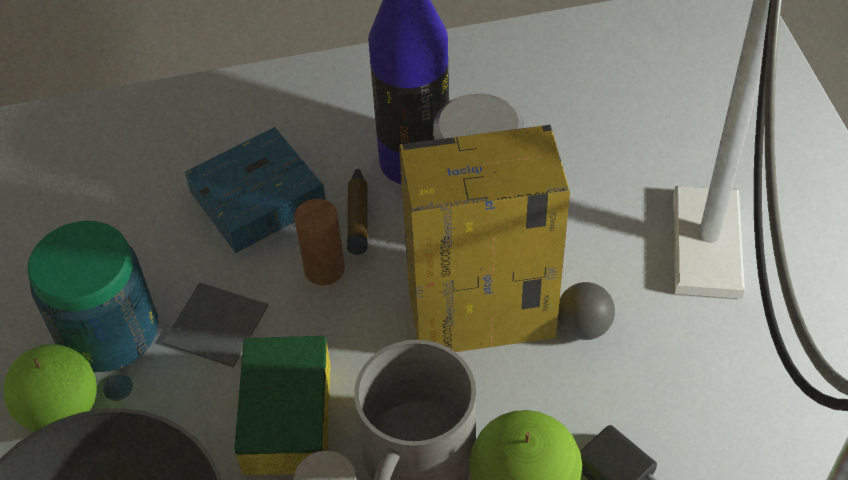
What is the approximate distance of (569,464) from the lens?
0.805 meters

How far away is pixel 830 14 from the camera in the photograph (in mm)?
2459

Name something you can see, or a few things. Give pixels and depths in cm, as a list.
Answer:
- coin (117, 387): 91.5 cm
- box (253, 188): 99.5 cm

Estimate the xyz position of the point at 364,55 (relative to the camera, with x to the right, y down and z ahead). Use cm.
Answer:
(-5.4, -16.6, 112.3)

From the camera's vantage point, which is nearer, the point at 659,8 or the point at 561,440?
the point at 561,440

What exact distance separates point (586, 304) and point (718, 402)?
0.118 metres

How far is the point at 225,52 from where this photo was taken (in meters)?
2.446

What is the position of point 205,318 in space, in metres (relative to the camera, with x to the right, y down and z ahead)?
(-0.167, 0.060, 0.950)

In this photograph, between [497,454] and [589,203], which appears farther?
[589,203]

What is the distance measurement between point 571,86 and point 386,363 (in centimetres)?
36.3

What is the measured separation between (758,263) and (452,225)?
0.636 ft

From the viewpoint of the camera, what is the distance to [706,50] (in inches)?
43.84

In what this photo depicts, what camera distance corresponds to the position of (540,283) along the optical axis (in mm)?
872

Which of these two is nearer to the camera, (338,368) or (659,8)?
(338,368)

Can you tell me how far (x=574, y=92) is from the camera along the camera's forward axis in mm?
1087

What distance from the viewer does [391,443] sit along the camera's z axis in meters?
0.795

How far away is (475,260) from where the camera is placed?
0.839 metres

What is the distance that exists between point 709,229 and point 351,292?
0.279 meters
